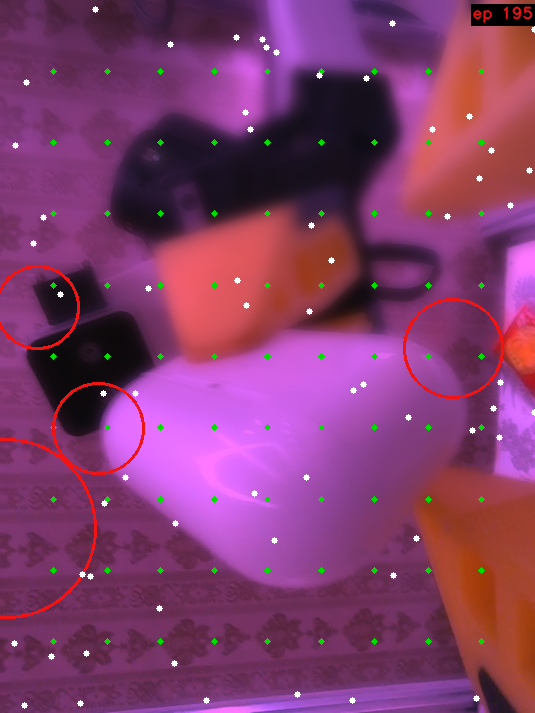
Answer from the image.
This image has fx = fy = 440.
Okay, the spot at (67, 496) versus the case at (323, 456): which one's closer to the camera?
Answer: case at (323, 456)
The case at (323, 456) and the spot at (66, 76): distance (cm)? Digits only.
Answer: 69
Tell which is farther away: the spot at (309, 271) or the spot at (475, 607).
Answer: spot at (309, 271)
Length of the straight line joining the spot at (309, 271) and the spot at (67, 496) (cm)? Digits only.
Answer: 60
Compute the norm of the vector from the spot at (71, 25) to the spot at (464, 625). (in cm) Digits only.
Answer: 75
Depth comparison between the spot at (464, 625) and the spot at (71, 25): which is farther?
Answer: spot at (71, 25)
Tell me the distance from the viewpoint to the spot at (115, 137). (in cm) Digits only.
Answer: 58
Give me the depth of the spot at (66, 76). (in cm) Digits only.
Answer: 57
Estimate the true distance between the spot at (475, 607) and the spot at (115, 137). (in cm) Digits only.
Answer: 65
